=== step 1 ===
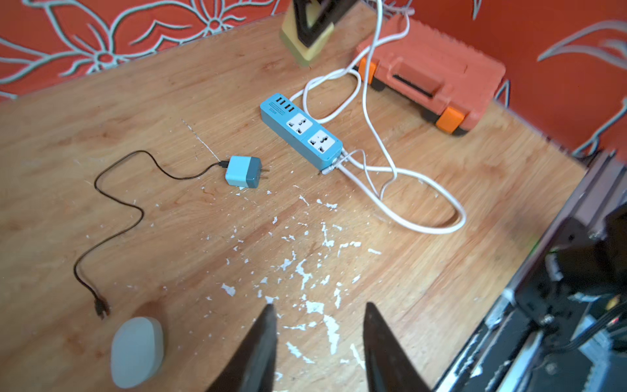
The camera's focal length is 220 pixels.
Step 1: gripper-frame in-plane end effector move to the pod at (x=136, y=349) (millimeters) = 188 to the left and 154 down
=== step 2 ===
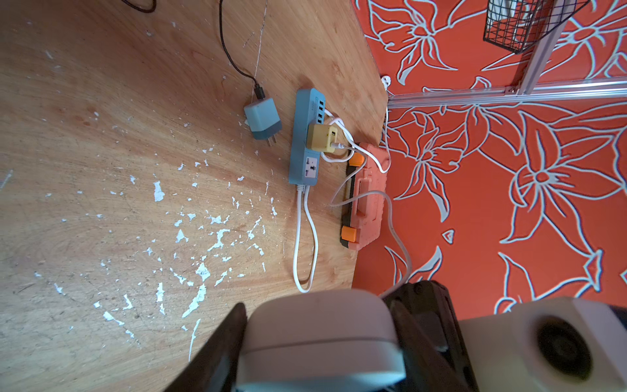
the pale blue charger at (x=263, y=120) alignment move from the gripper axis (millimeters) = 74 to the left and 31 up
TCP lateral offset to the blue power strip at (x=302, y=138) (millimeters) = 25 to the left
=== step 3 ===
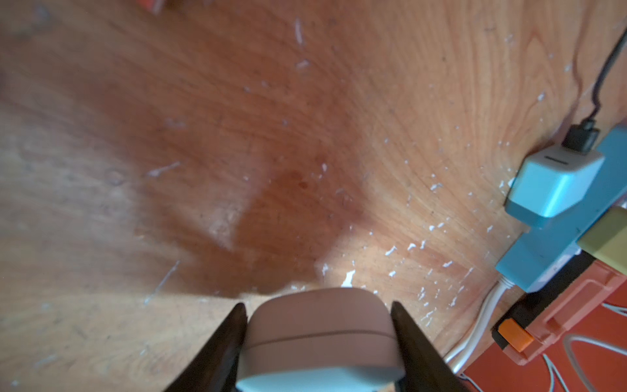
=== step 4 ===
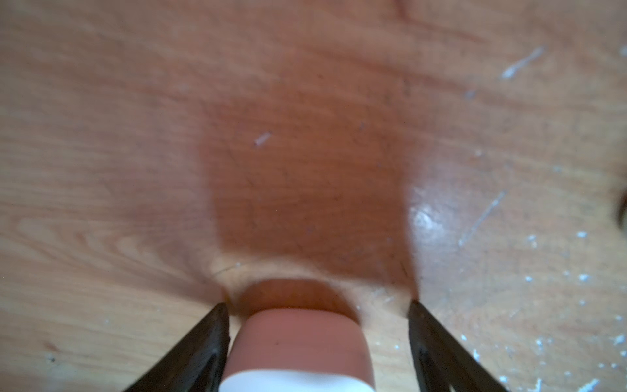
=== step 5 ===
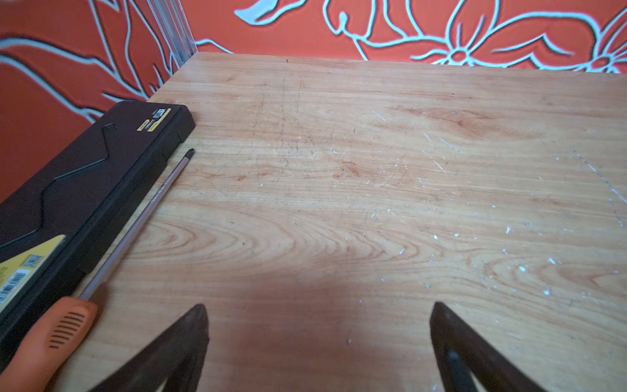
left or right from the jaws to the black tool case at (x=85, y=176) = left
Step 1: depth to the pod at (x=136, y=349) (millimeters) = 228
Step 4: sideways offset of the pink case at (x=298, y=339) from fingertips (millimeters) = 7 to the left
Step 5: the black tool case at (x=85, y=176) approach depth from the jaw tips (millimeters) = 121
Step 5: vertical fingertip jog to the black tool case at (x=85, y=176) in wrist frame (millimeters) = 8 up
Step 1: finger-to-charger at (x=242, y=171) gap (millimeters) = 269
